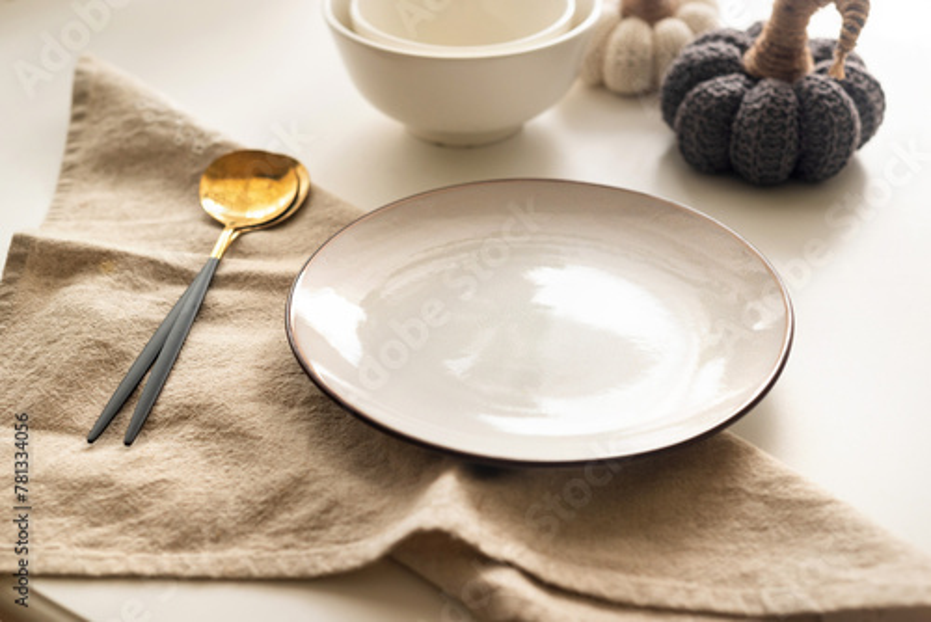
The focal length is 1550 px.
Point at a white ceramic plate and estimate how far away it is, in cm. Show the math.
Pixel: (540, 321)
Edge pixels: (287, 313), (790, 328)
Span in pixels = sqrt((790 - 287)**2 + (328 - 313)**2) = 503 px
Real span ~ 26.8 cm
Depth = focal length * real span / span in pixels = 1550 * 26.8 / 503 = 82.6 cm
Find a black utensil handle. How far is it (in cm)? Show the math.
Pixel: (170, 351)
Edge pixels: (125, 444), (215, 257)
Span in pixels = sqrt((215 - 125)**2 + (444 - 257)**2) = 208 px
Real span ~ 11.0 cm
Depth = focal length * real span / span in pixels = 1550 * 11.0 / 208 = 82.0 cm
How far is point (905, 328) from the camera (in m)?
0.858
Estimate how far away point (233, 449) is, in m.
0.777
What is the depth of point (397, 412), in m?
0.765
